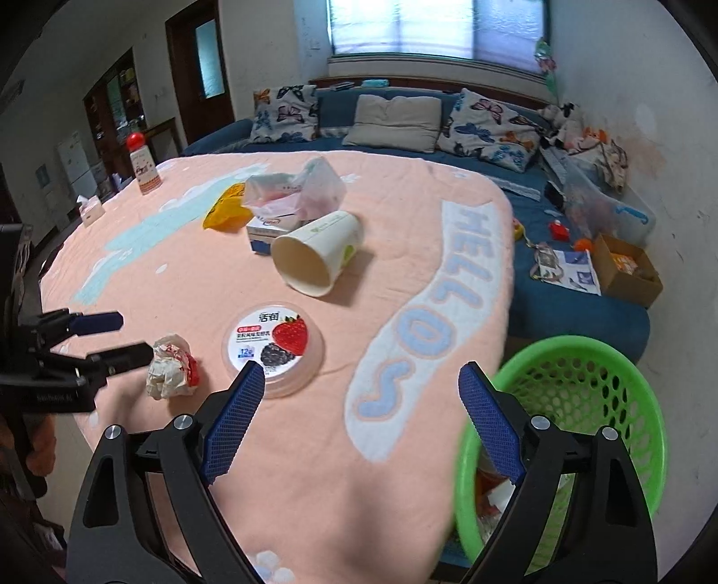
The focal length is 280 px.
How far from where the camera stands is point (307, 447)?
17.7 cm

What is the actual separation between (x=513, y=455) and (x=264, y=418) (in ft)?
0.612

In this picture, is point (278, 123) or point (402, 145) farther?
point (278, 123)

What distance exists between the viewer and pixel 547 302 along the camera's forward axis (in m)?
0.647

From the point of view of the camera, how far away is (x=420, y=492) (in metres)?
0.151

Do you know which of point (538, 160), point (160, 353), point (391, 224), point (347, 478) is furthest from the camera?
point (538, 160)

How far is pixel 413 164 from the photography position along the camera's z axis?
1.700ft

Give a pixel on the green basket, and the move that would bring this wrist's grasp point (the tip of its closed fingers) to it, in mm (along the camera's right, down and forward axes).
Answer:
(584, 404), offset (281, 109, 114)

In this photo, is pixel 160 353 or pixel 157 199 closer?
pixel 160 353

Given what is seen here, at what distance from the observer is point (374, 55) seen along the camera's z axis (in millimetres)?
1862

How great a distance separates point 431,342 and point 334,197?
205mm

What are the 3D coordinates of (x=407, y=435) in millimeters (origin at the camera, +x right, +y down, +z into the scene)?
(34, 107, 183)

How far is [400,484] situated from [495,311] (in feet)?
0.621

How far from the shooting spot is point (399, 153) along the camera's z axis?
58.44 inches

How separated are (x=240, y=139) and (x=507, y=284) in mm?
2255

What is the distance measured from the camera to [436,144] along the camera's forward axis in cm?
153.4

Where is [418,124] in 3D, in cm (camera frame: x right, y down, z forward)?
(36.3, -105.1, 150.9)

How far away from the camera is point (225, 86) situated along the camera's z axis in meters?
1.836
